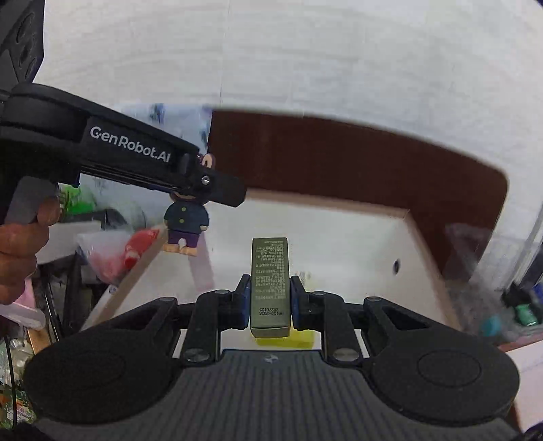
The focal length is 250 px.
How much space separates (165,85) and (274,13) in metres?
0.202

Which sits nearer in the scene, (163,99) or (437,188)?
(437,188)

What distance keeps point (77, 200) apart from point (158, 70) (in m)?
0.301

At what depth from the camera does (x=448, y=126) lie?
0.297m

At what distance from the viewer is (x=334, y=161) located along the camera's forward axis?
1.051 feet

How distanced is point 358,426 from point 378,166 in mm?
324

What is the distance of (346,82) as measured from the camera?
0.301 m

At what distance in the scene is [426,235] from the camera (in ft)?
1.090

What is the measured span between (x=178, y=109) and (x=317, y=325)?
1.134 feet

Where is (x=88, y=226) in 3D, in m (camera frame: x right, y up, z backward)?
(-0.291, -0.005, -0.322)

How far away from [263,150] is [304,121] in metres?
0.067

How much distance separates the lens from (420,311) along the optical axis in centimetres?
22.9

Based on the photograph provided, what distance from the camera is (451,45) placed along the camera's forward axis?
0.770 ft

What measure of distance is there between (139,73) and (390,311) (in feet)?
1.504

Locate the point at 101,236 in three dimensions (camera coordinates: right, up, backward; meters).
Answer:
(-0.238, -0.019, -0.295)

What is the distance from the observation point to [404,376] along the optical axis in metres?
0.044

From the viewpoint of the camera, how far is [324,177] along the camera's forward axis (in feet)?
1.088

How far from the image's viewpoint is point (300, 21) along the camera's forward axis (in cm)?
26.7

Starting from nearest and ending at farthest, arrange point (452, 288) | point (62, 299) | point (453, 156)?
1. point (62, 299)
2. point (453, 156)
3. point (452, 288)

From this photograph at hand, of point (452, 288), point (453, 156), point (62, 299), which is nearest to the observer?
point (62, 299)

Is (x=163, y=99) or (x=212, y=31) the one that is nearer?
(x=212, y=31)

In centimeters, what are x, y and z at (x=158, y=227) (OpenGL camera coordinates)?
(-19.0, -0.6, -39.2)
